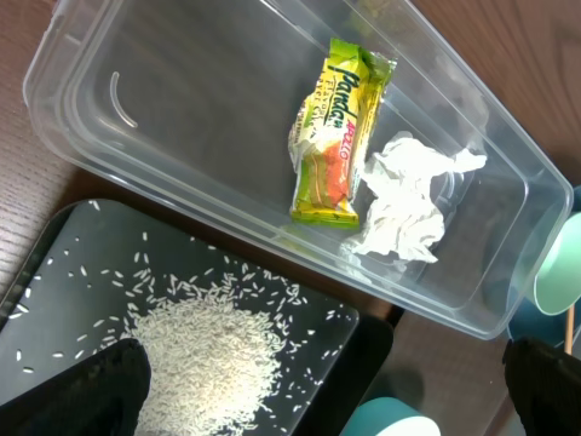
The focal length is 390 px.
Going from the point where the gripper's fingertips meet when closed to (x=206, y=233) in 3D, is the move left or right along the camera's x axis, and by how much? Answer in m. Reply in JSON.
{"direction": "left", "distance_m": 0.065}

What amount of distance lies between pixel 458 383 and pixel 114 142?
0.45 metres

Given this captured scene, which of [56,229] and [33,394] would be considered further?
[56,229]

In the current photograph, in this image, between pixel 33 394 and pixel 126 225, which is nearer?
pixel 33 394

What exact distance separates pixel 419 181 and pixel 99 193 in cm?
22.4

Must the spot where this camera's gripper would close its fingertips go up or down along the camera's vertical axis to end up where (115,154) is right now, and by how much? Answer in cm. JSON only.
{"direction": "up", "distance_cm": 7.1}

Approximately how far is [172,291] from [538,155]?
27.4cm

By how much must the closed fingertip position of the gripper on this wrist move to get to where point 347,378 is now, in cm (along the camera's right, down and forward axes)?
(4.7, 11.7, 27.1)

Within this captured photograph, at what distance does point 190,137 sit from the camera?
258mm

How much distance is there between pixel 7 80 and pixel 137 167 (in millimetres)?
75

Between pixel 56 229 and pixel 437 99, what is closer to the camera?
pixel 56 229

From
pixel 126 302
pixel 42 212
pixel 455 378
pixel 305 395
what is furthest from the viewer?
pixel 455 378

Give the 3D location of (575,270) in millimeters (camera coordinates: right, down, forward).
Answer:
(332, 61, 428)

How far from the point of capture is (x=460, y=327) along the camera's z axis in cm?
26.8

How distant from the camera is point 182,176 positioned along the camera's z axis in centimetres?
26.1

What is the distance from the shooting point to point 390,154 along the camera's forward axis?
11.41 inches

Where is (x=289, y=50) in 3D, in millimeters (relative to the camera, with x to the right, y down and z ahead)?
(0, -114, 268)

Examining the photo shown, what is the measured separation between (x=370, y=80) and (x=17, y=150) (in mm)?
206

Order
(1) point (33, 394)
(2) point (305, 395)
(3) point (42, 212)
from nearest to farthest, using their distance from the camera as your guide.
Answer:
(1) point (33, 394), (3) point (42, 212), (2) point (305, 395)

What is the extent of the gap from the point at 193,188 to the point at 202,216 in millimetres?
20

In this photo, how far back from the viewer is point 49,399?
6.8 centimetres

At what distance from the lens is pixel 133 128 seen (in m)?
0.24

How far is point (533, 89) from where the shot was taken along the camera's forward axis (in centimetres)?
37.9

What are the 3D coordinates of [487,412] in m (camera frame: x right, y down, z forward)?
(0.267, 0.264, 0.509)

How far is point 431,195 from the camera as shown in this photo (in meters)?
0.35

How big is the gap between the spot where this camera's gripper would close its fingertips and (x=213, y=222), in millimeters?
192

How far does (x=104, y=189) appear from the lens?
0.25m
